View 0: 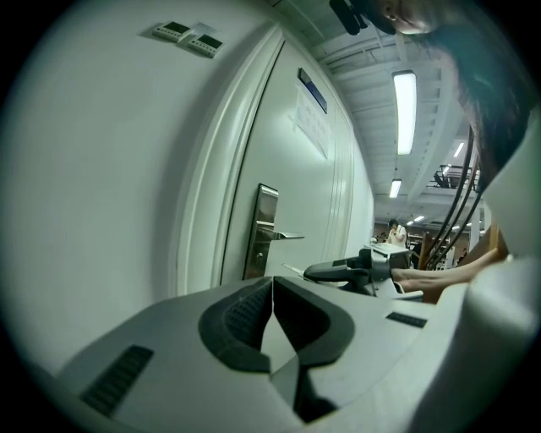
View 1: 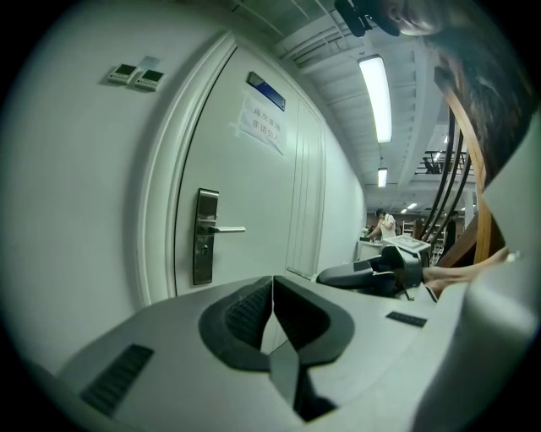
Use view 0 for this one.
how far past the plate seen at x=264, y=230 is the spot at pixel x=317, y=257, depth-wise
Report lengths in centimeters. 28.5cm
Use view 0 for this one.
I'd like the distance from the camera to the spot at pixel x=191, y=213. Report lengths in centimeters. 20.4cm
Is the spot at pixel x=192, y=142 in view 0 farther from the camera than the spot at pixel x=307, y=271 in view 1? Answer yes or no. no
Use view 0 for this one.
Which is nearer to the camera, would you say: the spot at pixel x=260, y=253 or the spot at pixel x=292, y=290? the spot at pixel x=292, y=290
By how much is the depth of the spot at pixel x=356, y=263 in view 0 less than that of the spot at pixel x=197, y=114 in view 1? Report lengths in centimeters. 15.4cm
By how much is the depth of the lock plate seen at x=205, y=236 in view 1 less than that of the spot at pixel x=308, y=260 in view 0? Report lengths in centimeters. 16.0cm
